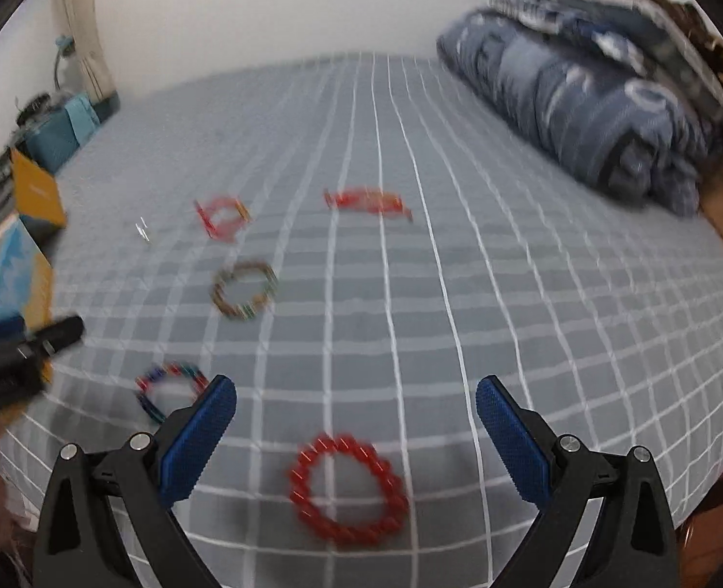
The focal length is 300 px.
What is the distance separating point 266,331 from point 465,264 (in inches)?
7.30

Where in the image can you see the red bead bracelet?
(349, 490)

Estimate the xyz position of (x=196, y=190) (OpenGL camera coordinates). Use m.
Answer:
(-0.248, 0.156, -0.379)

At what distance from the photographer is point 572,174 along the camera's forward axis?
16.22 inches

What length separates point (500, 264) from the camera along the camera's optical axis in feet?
0.867

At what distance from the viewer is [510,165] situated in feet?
1.363

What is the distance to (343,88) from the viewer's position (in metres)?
0.689

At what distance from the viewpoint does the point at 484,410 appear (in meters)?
0.106

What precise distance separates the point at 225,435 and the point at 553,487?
0.193 meters

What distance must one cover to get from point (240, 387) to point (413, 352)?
0.130 metres

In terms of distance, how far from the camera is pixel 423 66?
78.1cm

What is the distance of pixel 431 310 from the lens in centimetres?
23.7

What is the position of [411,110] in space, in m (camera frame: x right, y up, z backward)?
(0.116, 0.423, -0.589)

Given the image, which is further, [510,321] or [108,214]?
[108,214]

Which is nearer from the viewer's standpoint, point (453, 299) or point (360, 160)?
point (453, 299)

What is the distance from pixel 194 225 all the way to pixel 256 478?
291 mm

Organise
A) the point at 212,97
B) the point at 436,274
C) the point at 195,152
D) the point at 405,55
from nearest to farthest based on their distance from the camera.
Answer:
the point at 436,274, the point at 195,152, the point at 212,97, the point at 405,55

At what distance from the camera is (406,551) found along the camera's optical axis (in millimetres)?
125
